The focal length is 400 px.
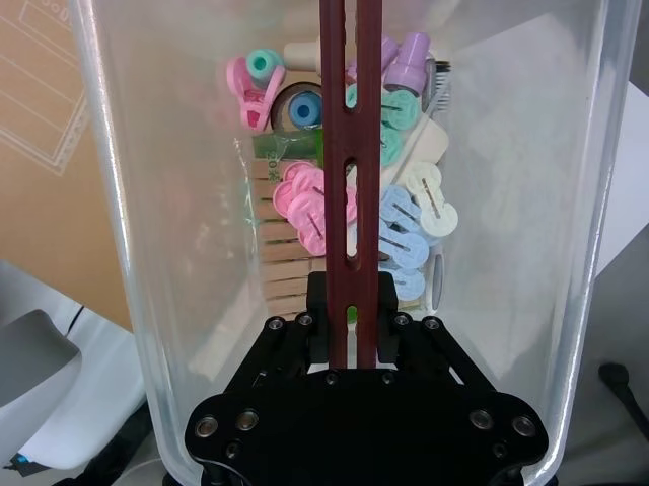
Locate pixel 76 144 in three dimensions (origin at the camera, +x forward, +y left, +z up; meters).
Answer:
(0.427, 0.266, 0.108)

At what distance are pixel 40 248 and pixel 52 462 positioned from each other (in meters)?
0.65

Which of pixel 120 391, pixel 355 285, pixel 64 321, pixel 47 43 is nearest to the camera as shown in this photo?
pixel 355 285

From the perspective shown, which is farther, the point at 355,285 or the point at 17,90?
the point at 17,90

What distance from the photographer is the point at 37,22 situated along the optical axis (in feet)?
1.28

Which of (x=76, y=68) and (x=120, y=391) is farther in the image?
(x=120, y=391)

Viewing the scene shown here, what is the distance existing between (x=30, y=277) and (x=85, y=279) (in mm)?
220

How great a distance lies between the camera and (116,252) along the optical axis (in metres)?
0.46

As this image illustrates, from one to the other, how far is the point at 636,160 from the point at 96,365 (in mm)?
887

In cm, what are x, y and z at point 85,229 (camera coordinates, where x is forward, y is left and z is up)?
(45.5, 27.3, 1.7)

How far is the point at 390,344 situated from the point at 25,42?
47.4 centimetres

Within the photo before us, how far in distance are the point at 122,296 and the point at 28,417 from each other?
0.20 metres

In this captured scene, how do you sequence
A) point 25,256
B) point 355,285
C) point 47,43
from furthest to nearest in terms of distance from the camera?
point 25,256 > point 47,43 > point 355,285

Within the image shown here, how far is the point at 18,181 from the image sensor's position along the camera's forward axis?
17.34 inches

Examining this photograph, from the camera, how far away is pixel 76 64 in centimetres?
40.2

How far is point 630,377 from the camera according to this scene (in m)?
1.07

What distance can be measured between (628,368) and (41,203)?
1.34 metres

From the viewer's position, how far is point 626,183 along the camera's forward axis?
0.39m

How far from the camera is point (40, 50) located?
399 mm

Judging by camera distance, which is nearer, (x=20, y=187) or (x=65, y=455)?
(x=20, y=187)

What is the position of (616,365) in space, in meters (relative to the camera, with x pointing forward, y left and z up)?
(1.056, -0.787, -0.325)

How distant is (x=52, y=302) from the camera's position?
0.62 m

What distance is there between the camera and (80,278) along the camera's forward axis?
0.47m
